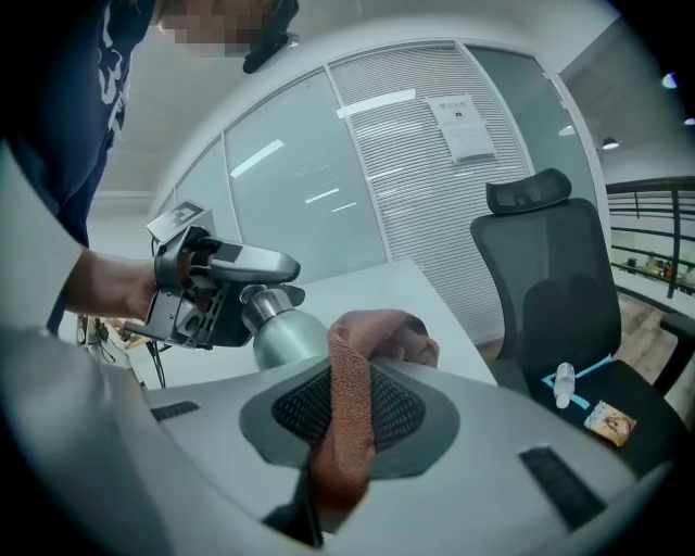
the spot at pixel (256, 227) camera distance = 1.165 m
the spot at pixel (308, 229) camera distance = 1.074 m
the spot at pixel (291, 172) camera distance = 1.001 m
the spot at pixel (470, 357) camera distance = 0.152 m
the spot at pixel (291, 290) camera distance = 0.197 m
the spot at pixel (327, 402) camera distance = 0.083 m
